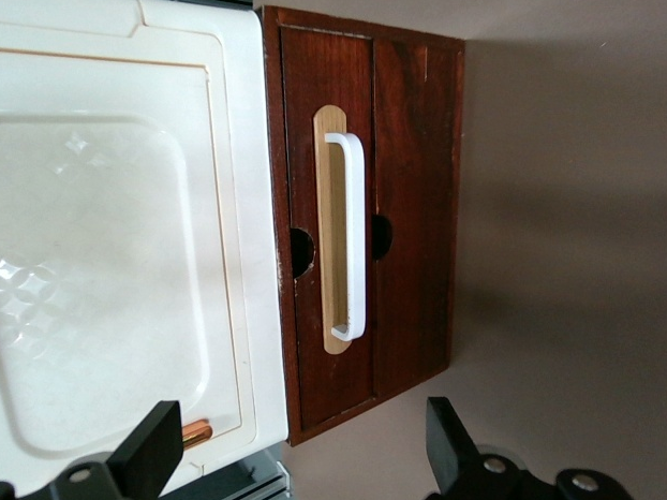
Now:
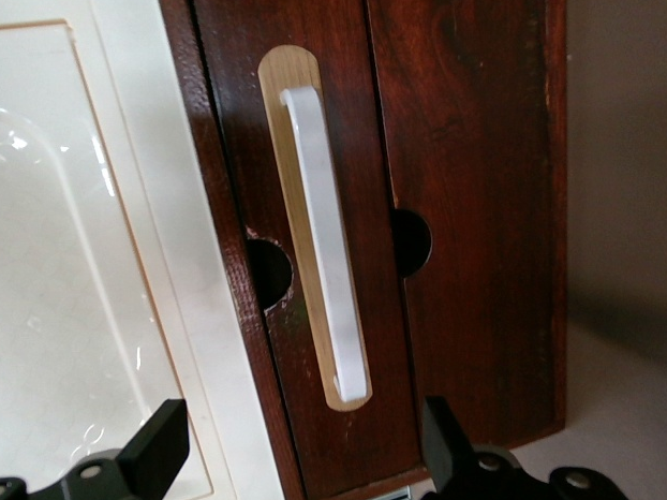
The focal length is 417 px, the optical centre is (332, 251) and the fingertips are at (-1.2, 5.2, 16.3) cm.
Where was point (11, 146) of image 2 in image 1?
[149, 146]
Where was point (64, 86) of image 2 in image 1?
[196, 110]
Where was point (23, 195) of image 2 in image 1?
[149, 183]
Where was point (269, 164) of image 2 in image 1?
[311, 178]
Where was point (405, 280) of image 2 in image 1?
[377, 261]
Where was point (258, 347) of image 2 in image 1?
[288, 305]
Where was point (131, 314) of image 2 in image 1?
[208, 280]
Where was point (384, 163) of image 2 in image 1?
[372, 185]
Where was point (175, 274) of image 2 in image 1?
[242, 251]
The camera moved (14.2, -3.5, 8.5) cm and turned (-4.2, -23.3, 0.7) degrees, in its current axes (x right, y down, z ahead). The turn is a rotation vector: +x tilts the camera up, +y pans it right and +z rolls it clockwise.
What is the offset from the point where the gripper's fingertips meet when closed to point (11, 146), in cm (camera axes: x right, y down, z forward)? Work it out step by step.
Match in image 1: (149, 146)
Lens distortion: small
Corrected for the turn = (149, 146) rotated by (4.2, 23.3, -0.7) degrees = (326, 124)
Parallax in x = 326 − 11 = 315 px
Pixels from centre = 326 − 332 = -6 px
Depth = (focal length × move right − pixels from centre × move ahead) / parallax = (417 × 14.2 − (-6) × 8.5) / 315 = (5921.4 − (-51)) / 315 = 5972.4 / 315 = 19.0 cm
Right of the camera ≈ -14.8 cm
Down from the camera ≈ -4.8 cm
Offset = (right, down, depth) − fingertips = (-14.8, -4.8, 19.0) − (-1.2, 5.2, 16.3) = (-13.6, -10.0, 2.7) cm
Is that point where the fingertips would close? no
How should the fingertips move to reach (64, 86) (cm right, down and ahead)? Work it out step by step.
Match in image 1: (196, 110)
Lens distortion: small
Corrected for the turn = (196, 110) rotated by (4.2, 23.3, -0.7) degrees = (367, 83)
Parallax in x = 367 − 64 = 303 px
Pixels from centre = 367 − 332 = 35 px
Depth = (focal length × move right − pixels from centre × move ahead) / parallax = (417 × 14.2 − 35 × 8.5) / 303 = (5921.4 − 297.5) / 303 = 5623.9 / 303 = 18.6 cm
Right of the camera = (x − centre x) × depth / focal length = (64 − 332) × 18.6 / 417 = -12.0 cm
Down from the camera = (y − centre y) × depth / focal length = (86 − 251) × 18.6 / 417 = -7.4 cm
Offset = (right, down, depth) − fingertips = (-12.0, -7.4, 18.6) − (-1.2, 5.2, 16.3) = (-10.8, -12.6, 2.3) cm
Is that point where the fingertips would close? no
